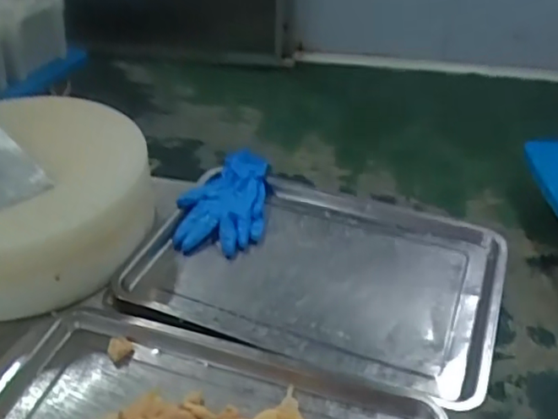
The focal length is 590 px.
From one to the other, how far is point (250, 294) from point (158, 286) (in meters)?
0.130

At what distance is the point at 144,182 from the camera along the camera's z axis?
3.190 ft

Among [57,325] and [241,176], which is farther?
[241,176]

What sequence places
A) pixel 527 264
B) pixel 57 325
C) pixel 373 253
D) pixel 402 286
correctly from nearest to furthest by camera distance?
pixel 57 325, pixel 402 286, pixel 373 253, pixel 527 264

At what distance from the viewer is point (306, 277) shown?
85.9cm

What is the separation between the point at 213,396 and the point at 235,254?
23.8cm

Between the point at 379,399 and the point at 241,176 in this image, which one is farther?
the point at 241,176

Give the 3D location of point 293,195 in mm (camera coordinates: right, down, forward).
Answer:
(25, -24, 1031)

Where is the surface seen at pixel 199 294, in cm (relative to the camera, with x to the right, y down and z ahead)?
(-10.9, 11.7, 80.2)

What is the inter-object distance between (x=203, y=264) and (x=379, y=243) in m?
0.283

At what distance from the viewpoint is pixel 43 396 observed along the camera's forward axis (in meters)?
0.668

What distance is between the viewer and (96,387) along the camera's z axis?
679 millimetres

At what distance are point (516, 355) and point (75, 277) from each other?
154.2 centimetres

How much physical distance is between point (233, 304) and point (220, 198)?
0.229 metres

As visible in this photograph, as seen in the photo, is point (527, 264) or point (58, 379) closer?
point (58, 379)

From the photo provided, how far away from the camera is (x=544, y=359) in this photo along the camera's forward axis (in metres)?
1.871

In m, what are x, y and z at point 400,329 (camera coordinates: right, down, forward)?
(0.156, 0.154, 0.764)

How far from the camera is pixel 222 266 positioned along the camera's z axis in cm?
85.1

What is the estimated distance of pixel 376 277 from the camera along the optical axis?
33.31 inches

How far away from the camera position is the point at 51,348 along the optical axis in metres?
0.724

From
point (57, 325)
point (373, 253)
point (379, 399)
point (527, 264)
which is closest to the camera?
point (379, 399)

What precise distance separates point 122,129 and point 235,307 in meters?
0.346

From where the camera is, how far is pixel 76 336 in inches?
29.28
